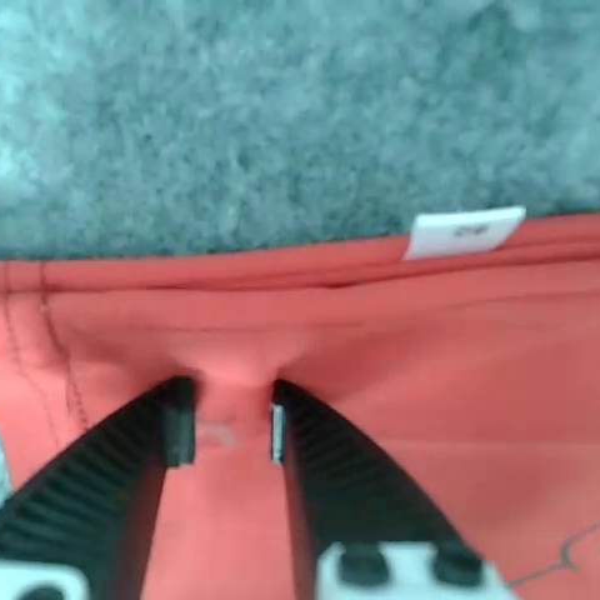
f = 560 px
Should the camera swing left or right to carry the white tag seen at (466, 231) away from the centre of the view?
Left
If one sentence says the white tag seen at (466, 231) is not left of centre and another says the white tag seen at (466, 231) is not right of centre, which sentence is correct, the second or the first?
The first
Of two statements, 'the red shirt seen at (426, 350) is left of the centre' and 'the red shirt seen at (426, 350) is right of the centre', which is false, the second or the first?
The first
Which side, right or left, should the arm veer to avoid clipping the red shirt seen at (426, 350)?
Left
